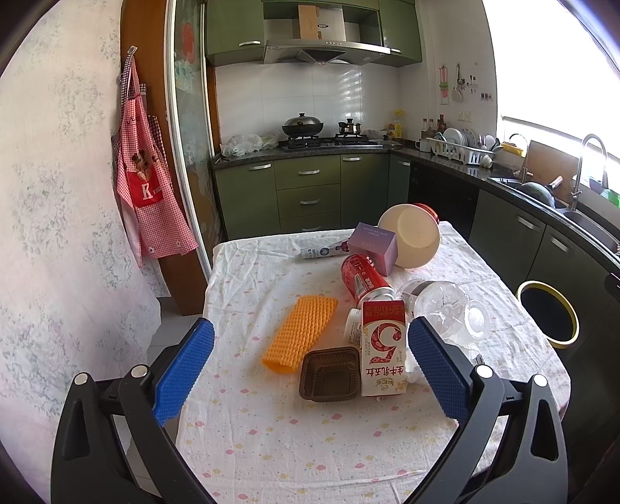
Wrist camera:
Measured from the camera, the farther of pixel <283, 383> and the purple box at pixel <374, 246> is the purple box at pixel <374, 246>.
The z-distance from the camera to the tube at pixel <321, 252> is twenty inches.
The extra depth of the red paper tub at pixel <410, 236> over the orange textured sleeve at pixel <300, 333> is five inches.
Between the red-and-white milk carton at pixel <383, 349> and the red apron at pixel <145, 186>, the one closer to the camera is the red-and-white milk carton.
